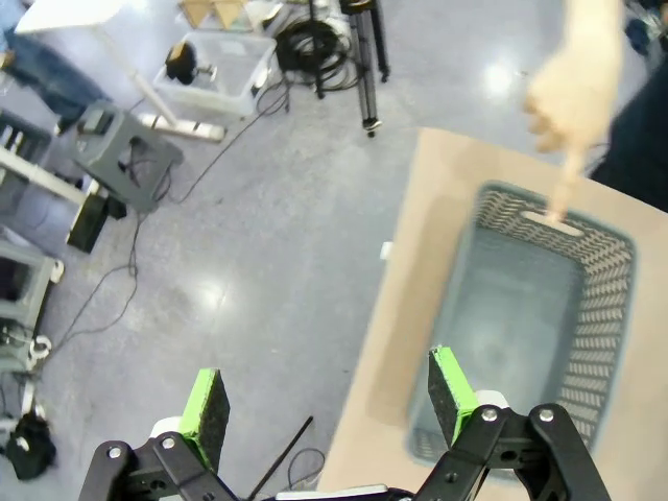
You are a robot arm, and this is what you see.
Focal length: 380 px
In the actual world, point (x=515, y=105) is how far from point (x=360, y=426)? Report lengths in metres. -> My estimate is 1.55 metres.
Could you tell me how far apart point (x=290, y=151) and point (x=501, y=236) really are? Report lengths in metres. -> It comes to 1.18 metres.
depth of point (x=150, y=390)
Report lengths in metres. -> 1.36 metres or so.
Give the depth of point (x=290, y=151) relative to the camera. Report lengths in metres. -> Maybe 1.52 metres.
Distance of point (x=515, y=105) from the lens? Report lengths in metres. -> 1.46 metres.
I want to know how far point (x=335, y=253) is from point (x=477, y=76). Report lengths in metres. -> Around 1.04 metres.
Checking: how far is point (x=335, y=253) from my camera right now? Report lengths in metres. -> The camera is 1.40 metres from point (x=335, y=253).
